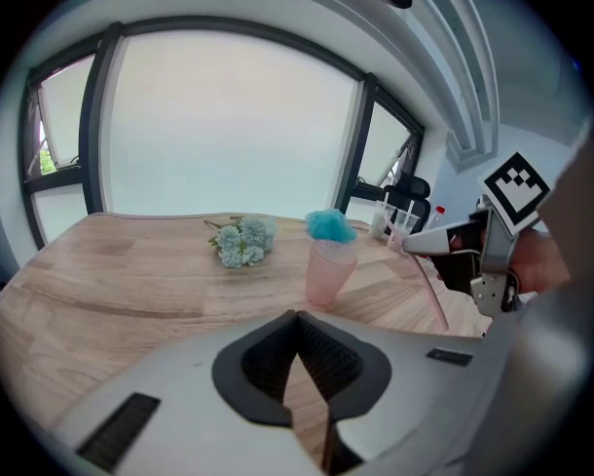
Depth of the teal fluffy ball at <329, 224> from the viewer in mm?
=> Estimated at 473 millimeters.
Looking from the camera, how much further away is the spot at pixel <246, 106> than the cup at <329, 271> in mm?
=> My estimate is 390 millimeters.
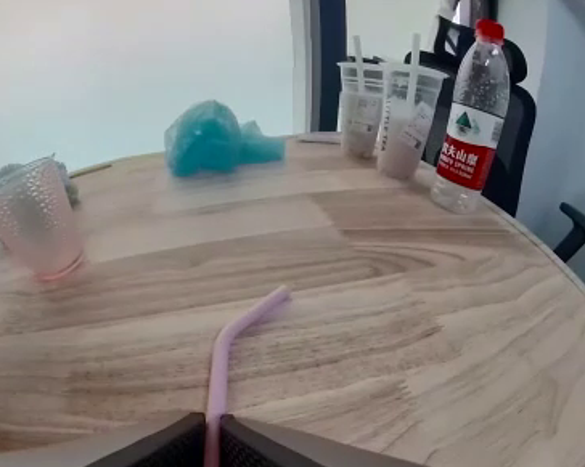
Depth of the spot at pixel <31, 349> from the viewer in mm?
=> Estimated at 86 millimeters.
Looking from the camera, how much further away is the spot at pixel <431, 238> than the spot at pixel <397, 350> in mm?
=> My estimate is 111 millimeters.
